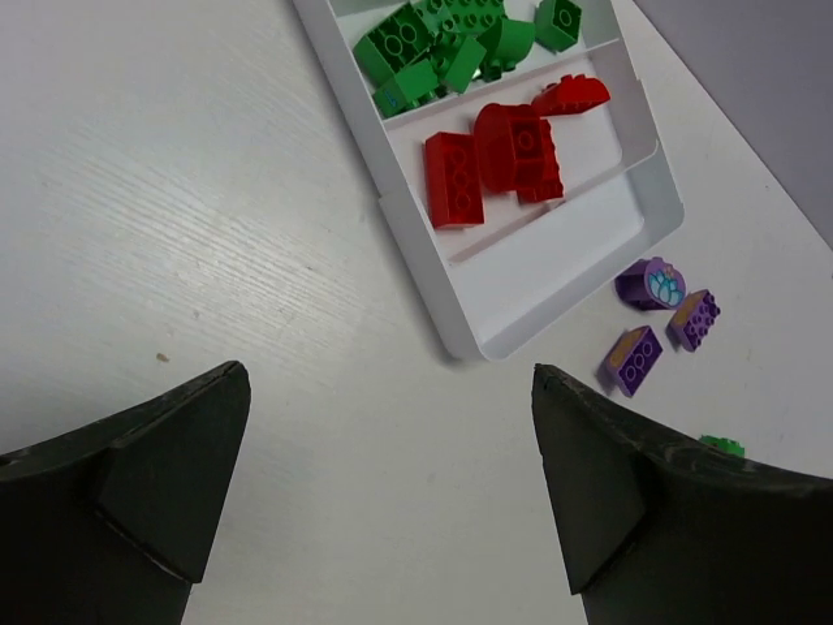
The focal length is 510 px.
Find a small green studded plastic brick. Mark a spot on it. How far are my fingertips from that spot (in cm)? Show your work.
Where the fingertips would meet: at (388, 375), depth ≈ 14.9 cm
Small green studded plastic brick: at (409, 90), depth ≈ 32.9 cm
Ahead = object depth - fingertip depth = 32.9 - 14.9 = 18.0 cm
Right of the fingertips ≈ 0.7 cm
Down from the fingertips ≈ -16.3 cm
Straight-line distance = √(ahead² + right² + down²) = √(18.0² + 0.7² + (-16.3)²) = 24.3 cm
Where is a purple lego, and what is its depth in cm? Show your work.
Pixel: (638, 350)
Opposite edges: (615, 346), (650, 369)
Span in pixels = √((650 - 615)² + (369 - 346)²) = 42 px
True span ≈ 3.8 cm
Depth = focal length × true span / span in pixels = 510 × 3.8 / 42 = 46.1 cm
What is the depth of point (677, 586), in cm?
7.1
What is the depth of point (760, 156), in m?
0.617
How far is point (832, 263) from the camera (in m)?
0.710
